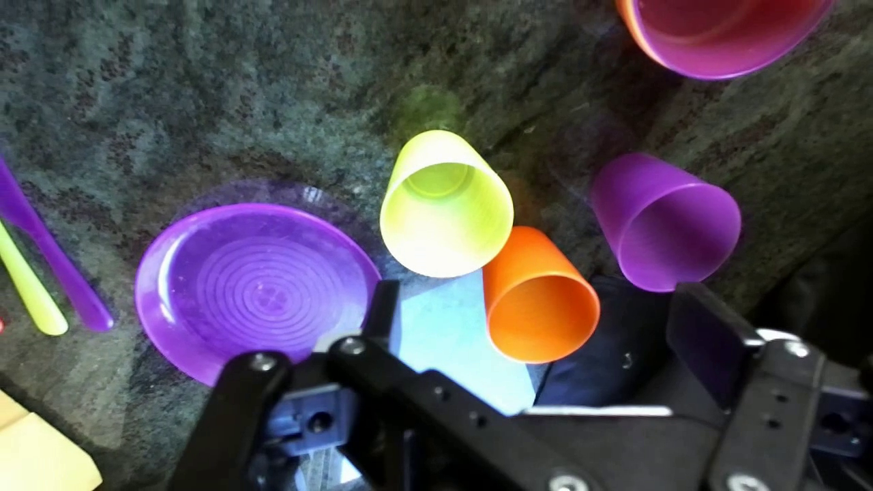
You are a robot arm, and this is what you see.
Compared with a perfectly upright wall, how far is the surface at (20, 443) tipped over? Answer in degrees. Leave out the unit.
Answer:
1
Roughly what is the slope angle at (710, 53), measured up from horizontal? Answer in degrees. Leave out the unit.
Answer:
77
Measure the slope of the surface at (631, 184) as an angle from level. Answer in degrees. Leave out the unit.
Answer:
83
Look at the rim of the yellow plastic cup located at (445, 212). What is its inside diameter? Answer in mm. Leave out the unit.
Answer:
71
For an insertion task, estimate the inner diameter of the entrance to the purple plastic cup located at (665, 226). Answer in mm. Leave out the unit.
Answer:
69
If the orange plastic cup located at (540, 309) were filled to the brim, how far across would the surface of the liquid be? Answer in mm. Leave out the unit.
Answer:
72
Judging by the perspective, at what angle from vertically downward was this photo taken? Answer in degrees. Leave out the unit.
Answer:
31
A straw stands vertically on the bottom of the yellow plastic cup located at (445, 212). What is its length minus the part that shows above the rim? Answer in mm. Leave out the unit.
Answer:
83
